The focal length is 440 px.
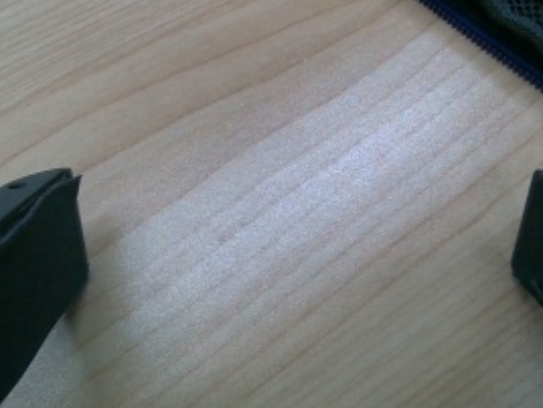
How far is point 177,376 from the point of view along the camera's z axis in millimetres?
90

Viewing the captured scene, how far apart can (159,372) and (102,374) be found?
0.46 inches

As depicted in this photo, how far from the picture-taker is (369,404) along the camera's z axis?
0.09m

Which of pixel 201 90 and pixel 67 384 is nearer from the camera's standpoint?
pixel 67 384

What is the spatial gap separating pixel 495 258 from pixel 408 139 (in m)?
0.04

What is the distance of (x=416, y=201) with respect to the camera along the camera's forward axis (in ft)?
0.34

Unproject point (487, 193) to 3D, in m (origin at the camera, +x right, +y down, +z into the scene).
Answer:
(0.052, -0.002, 0.105)

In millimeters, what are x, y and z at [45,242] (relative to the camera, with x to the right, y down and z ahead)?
(-37, 6, 71)

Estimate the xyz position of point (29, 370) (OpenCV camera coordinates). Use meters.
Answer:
(-0.050, 0.034, 0.091)

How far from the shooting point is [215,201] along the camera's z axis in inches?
4.09

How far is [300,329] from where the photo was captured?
0.09 m

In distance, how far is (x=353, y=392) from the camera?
9.0 cm

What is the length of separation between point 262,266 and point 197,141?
36 mm

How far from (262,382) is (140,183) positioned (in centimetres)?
5.3

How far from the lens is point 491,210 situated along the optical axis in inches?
4.07

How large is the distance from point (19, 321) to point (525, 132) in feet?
0.39

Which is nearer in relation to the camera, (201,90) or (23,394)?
(23,394)

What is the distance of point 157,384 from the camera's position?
0.09 metres

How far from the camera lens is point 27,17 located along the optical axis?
0.403 feet

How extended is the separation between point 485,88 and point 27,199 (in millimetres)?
110
